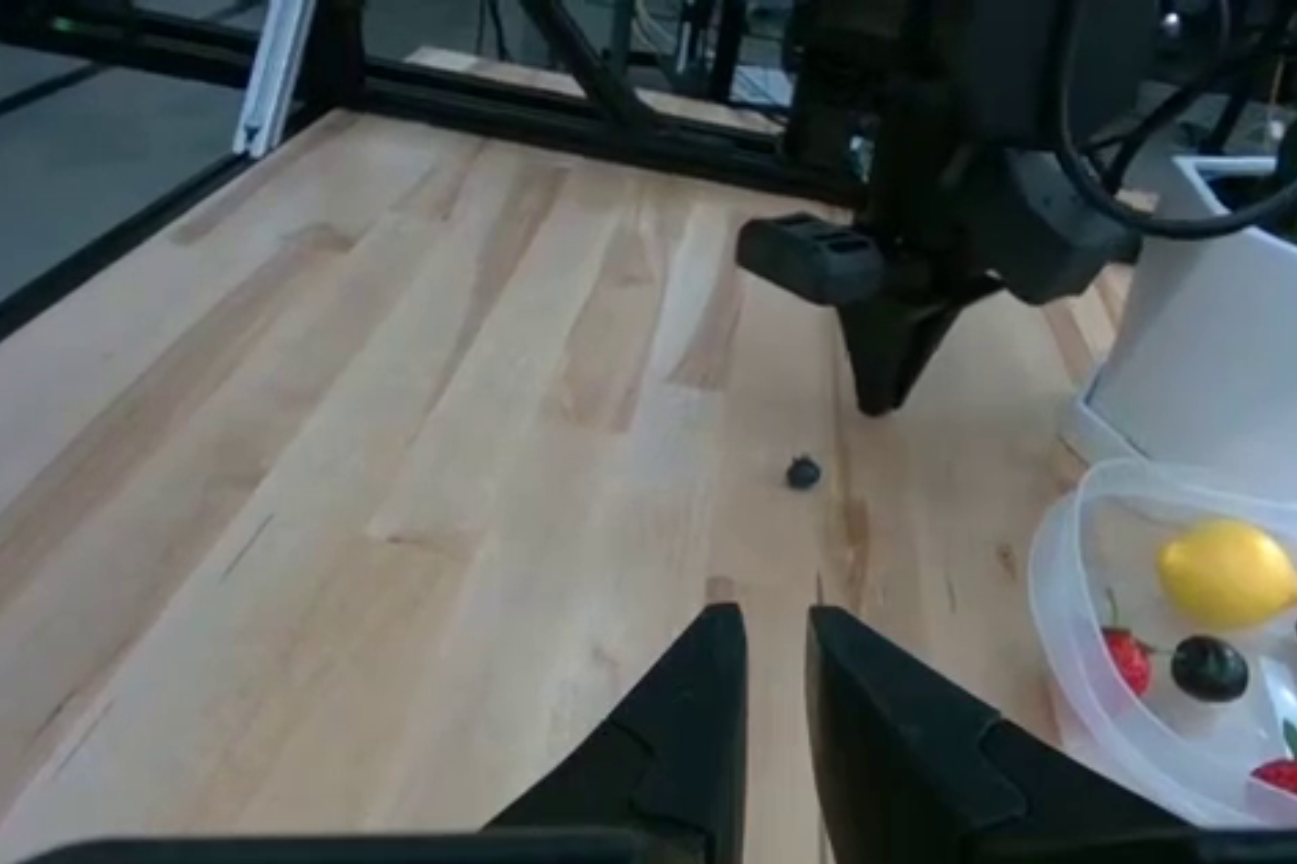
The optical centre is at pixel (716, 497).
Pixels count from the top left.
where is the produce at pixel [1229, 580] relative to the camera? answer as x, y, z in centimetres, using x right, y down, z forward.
[20.6, 3.4, 35.2]
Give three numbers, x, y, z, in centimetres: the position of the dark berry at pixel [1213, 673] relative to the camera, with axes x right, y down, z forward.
[18.1, 6.4, 32.0]
